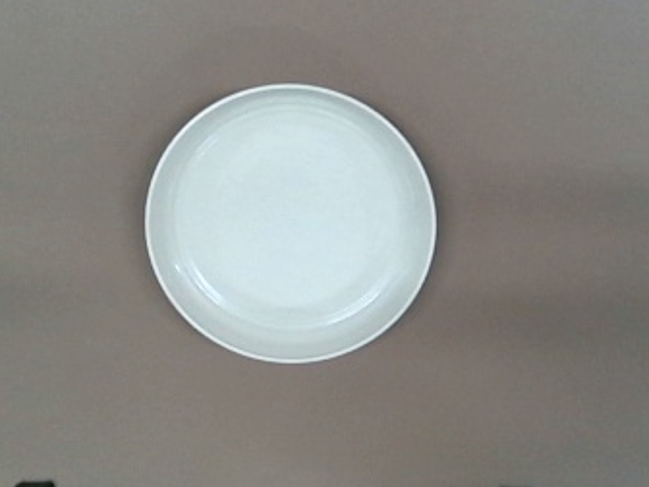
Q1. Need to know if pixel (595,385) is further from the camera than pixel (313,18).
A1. Yes.

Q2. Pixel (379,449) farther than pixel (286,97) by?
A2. Approx. 98 mm.

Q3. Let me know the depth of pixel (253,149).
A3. Approx. 512 mm.

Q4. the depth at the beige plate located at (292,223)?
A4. Approx. 529 mm.

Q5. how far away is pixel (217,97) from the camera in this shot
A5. Approx. 507 mm.

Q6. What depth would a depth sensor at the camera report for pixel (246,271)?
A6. Approx. 540 mm.

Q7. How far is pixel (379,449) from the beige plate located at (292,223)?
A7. Approx. 197 mm.

